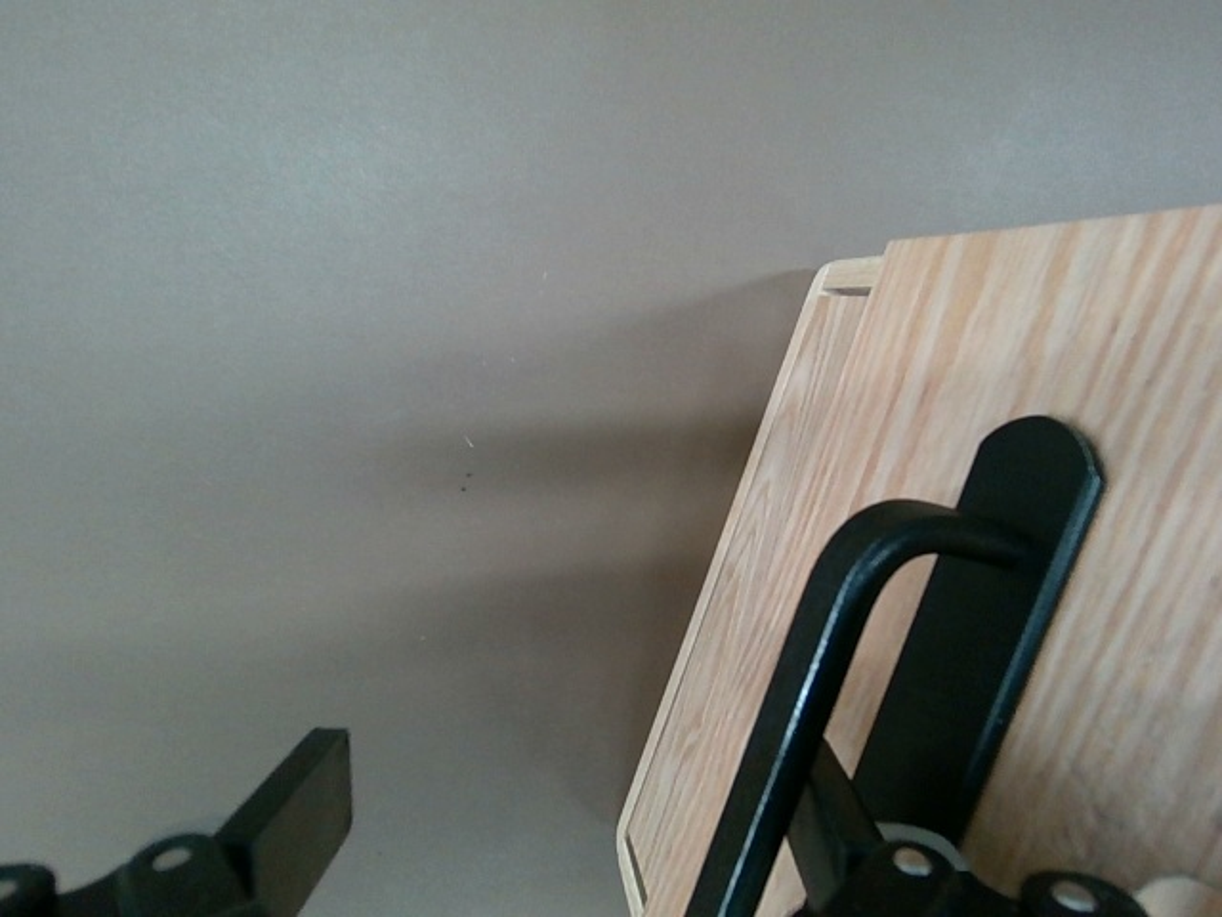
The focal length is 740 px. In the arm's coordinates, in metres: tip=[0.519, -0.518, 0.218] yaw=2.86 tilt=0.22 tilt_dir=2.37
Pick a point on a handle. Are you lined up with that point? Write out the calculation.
Handle: at (812, 650)
Spot straight below the gripper: (505, 461)
Offset right in the picture ≈ 0.039 m
Offset up in the picture ≈ 0.030 m, after correcting for the viewing angle (in raw pixels, the point is below the landing spot)
Picture right, in the arm's axes = (cos(yaw), sin(yaw)) = (cos(2.86), sin(2.86)) = (-0.961, 0.278)
Picture up, in the arm's axes = (-sin(yaw), cos(yaw)) = (-0.278, -0.961)
Move = offset right × picture right + offset up × picture up = 0.039 × (-0.961, 0.278) + 0.030 × (-0.278, -0.961) = (-0.046, -0.018) m
Goal = tip + move = (0.519, -0.518) + (-0.046, -0.018) = (0.473, -0.536) m
Distance to move = √((-0.046)² + (-0.018)²) = 0.049 m
Lined up (within 0.02 m)? 0.049 ≥ 0.02, so no
